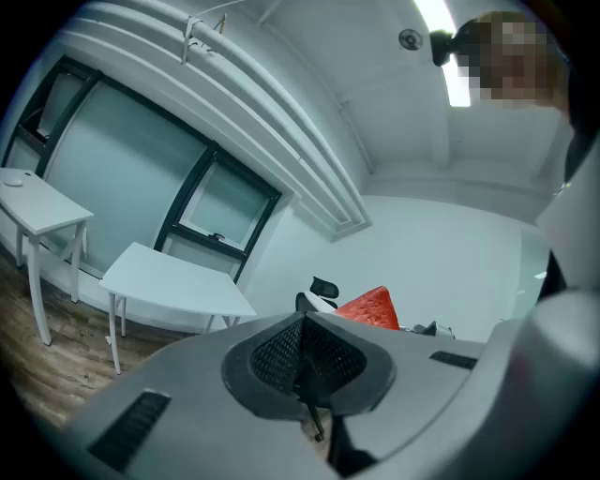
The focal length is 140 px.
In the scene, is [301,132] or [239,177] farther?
[239,177]

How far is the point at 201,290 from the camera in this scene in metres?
0.707

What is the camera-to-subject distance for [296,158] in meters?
1.255

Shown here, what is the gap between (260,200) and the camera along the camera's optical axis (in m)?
1.579

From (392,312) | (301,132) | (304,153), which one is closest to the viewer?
(392,312)

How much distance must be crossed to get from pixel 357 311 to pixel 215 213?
1.544 m

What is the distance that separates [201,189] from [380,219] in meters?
2.145

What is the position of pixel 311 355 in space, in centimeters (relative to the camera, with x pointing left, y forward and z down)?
(-0.8, 9.3, 9.1)

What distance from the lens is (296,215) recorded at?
1.619 metres

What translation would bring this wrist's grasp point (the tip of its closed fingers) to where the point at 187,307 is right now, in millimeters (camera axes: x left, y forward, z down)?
(526, 400, 252)

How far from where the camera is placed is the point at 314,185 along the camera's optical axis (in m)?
1.561

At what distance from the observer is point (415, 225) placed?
4.717 feet

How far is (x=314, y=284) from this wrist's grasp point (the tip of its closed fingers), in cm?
121.6

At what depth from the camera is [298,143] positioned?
1022 millimetres

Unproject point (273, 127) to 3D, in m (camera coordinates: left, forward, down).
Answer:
(0.218, 0.922, -0.889)

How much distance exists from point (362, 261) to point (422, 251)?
0.717 metres

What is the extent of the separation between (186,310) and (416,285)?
6.126ft

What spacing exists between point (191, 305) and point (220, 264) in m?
0.995

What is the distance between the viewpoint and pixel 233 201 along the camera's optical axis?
1.397m

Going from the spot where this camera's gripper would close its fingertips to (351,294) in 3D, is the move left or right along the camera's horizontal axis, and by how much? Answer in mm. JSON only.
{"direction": "right", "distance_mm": 599}

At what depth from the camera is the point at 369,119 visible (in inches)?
58.33

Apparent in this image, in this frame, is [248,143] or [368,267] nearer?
[248,143]

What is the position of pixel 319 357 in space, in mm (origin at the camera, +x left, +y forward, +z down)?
(-13, 84, 85)

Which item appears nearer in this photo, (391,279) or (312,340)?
(312,340)

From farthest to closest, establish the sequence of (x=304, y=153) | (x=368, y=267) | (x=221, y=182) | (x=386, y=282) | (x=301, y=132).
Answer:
(x=368, y=267) > (x=386, y=282) > (x=221, y=182) > (x=304, y=153) > (x=301, y=132)

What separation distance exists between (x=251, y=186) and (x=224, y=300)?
3.953ft

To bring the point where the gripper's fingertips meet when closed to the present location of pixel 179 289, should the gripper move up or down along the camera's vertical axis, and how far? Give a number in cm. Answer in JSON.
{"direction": "down", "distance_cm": 20.2}
